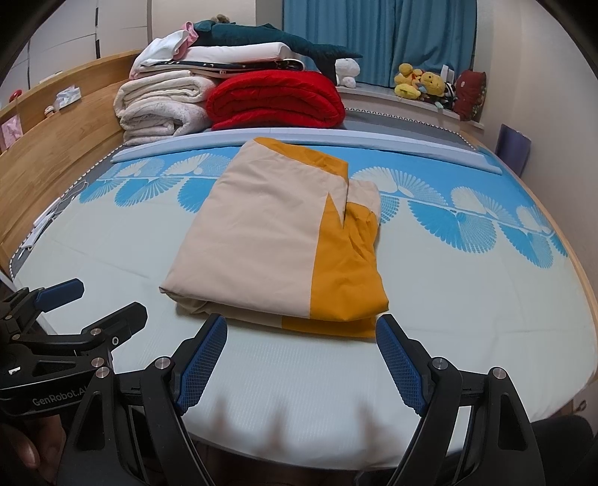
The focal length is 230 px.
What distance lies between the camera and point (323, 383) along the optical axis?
233 millimetres

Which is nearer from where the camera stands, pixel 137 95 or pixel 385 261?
pixel 385 261

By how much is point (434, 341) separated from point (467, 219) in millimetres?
377

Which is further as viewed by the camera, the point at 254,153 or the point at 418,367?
the point at 254,153

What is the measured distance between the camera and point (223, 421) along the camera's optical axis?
19.9cm

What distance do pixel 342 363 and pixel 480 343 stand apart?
0.232 m

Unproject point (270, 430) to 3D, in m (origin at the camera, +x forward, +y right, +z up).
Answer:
(0.195, -0.033, -0.192)

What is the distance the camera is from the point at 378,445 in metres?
0.176

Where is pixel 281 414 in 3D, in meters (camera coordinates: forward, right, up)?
(0.208, -0.021, -0.177)

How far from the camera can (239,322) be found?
289 mm

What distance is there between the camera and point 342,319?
0.775 ft

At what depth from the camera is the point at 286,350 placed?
26.3 centimetres

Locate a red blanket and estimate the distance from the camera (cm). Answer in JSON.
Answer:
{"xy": [277, 99], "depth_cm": 74.8}

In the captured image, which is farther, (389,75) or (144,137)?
(389,75)

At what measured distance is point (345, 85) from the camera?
108.6cm

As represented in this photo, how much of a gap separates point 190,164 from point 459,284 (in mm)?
801

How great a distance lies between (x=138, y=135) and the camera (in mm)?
851

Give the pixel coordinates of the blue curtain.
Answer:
(378, 37)

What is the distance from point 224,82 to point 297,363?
1.018m
